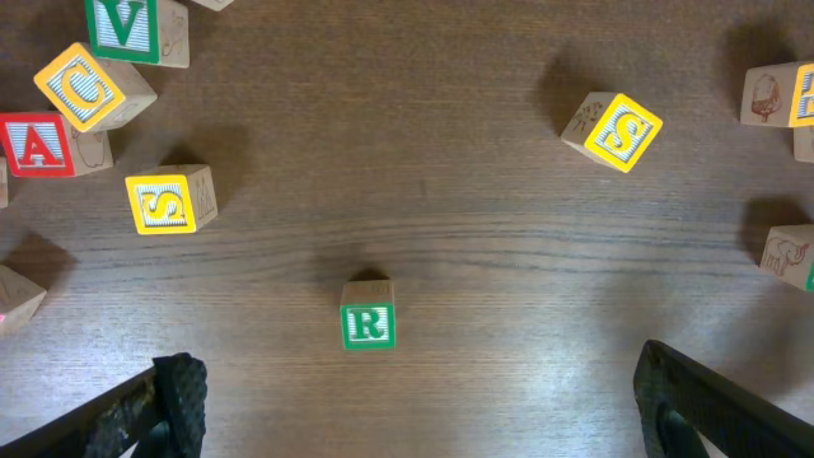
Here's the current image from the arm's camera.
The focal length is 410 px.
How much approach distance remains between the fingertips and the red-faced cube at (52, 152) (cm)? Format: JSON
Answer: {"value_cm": 12.2}
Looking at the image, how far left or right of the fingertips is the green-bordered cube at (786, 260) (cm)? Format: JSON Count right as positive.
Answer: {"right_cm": 23.2}
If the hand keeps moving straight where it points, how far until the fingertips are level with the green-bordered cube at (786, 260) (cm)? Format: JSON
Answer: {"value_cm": 14.6}
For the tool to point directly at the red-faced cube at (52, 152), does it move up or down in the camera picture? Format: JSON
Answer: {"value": "up"}
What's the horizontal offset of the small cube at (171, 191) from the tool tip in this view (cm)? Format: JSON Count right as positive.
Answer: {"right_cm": -11.8}
